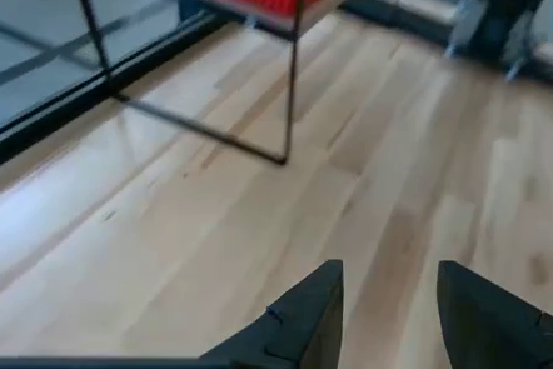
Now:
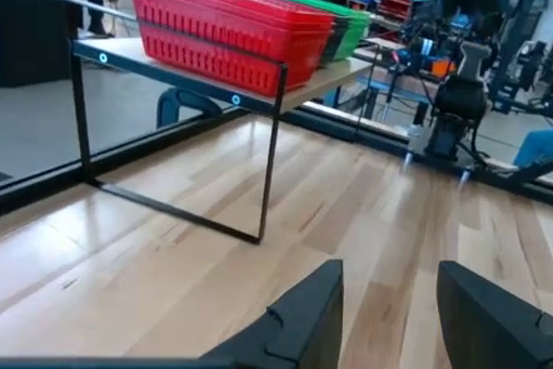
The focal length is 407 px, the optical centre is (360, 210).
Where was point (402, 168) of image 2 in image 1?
[443, 62]
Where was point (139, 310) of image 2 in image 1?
[174, 242]
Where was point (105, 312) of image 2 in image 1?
[145, 243]
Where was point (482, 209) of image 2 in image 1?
[525, 114]
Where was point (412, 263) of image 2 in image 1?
[439, 185]
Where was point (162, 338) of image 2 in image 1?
[196, 270]
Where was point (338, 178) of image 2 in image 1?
[371, 78]
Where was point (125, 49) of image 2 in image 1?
out of view
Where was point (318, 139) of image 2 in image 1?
[353, 24]
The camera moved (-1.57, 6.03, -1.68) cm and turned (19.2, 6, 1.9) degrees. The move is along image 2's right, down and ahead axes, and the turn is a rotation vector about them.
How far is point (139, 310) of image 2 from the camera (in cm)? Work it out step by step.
Same point in image 1: (174, 242)
Lens distortion: small
Without the rotation = (174, 242) rotated by (-19.2, -6, -1.9) degrees = (102, 404)
Parallax in y = 404 - 310 = 94 px
Pixels from centre = 404 - 210 = 194 px
Depth = (focal length * move down - pixels from centre * move ahead) / parallax = (407 * 6.03 - 194 * (-1.68)) / 94 = (2454.21 - (-325.92)) / 94 = 2780.13 / 94 = 29.6 cm
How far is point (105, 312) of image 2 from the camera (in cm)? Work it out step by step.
Same point in image 1: (145, 243)
Lens distortion: small
Without the rotation = (145, 243) rotated by (-19.2, -6, -1.9) degrees = (66, 407)
Parallax in y = 407 - 312 = 95 px
Pixels from centre = 407 - 210 = 197 px
Depth = (focal length * move down - pixels from centre * move ahead) / parallax = (407 * 6.03 - 197 * (-1.68)) / 95 = (2454.21 - (-330.96)) / 95 = 2785.17 / 95 = 29.3 cm
